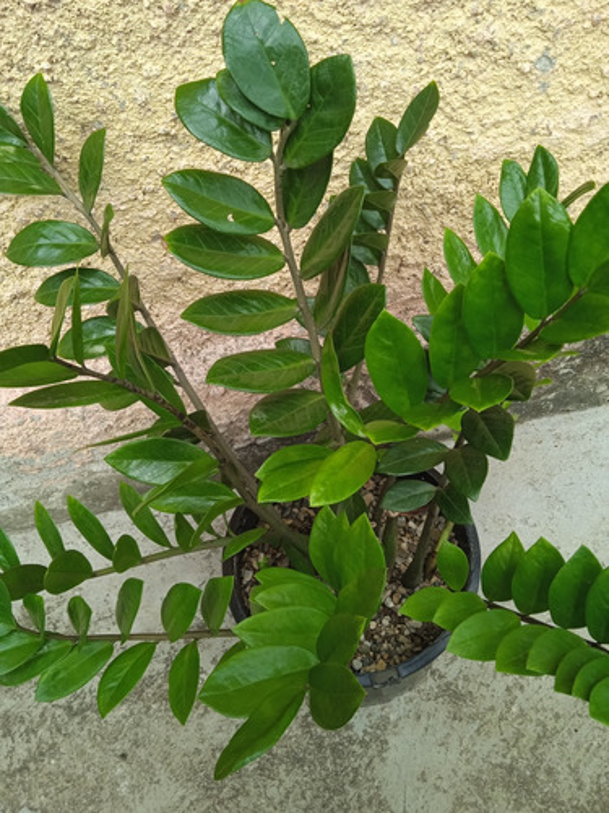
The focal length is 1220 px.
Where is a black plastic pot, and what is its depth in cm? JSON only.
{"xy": [392, 673], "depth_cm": 105.8}
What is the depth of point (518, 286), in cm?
69.1
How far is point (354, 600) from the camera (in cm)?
73.4
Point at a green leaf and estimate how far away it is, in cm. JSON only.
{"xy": [539, 256], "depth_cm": 68.3}
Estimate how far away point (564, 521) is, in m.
1.327
